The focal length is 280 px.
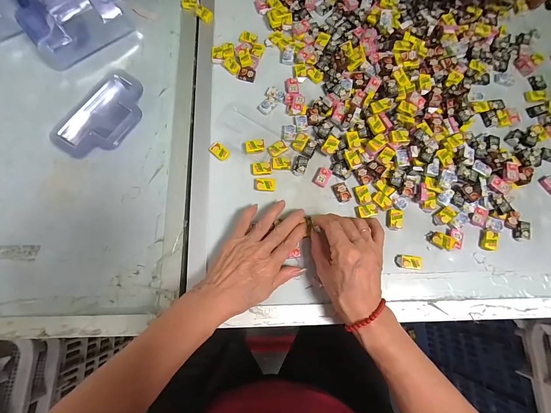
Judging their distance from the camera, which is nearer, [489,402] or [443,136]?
[443,136]

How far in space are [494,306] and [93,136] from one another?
0.586 meters

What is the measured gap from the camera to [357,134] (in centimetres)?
40.0

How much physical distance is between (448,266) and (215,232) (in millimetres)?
314

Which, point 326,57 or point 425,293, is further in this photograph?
point 326,57

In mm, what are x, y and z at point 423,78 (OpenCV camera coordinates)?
(219, -189, 410)

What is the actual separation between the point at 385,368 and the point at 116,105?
1.563 ft

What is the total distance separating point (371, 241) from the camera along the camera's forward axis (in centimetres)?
32.1

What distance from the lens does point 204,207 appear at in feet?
1.253

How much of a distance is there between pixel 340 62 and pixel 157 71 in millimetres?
285

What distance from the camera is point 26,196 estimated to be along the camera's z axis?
0.386 meters

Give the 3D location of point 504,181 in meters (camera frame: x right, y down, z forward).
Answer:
(0.321, -0.035, 0.388)

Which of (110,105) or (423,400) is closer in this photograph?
(423,400)

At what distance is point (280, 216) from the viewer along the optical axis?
0.370 m

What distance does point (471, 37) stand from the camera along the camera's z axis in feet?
1.475

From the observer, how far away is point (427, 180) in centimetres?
39.6

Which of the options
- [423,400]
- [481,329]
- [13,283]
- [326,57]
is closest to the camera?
[423,400]

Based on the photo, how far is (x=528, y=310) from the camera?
0.364m

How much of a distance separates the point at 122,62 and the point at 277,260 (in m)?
0.392

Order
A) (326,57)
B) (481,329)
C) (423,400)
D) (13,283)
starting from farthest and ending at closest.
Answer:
1. (481,329)
2. (326,57)
3. (13,283)
4. (423,400)

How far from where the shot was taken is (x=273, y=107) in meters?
0.416

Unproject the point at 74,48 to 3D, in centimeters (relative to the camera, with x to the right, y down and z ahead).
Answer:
(-29.9, -23.5, 41.2)

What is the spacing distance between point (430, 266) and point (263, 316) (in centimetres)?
22.7
